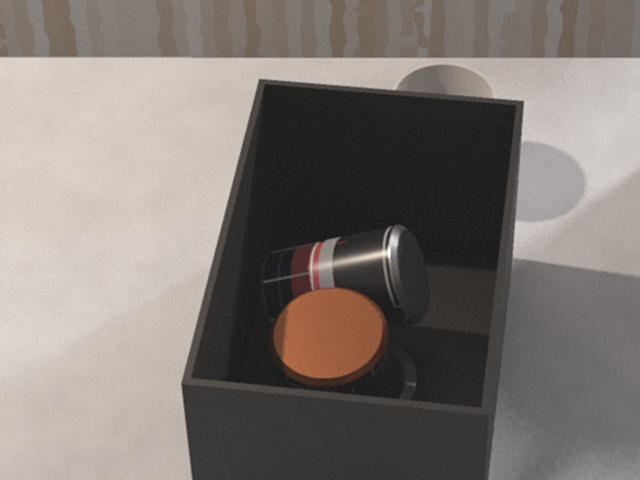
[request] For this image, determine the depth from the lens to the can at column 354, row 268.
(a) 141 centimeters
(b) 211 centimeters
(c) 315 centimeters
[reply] (a) 141 centimeters
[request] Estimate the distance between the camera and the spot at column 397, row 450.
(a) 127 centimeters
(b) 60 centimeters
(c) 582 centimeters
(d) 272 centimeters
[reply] (a) 127 centimeters
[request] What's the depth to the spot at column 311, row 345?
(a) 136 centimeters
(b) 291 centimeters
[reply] (a) 136 centimeters
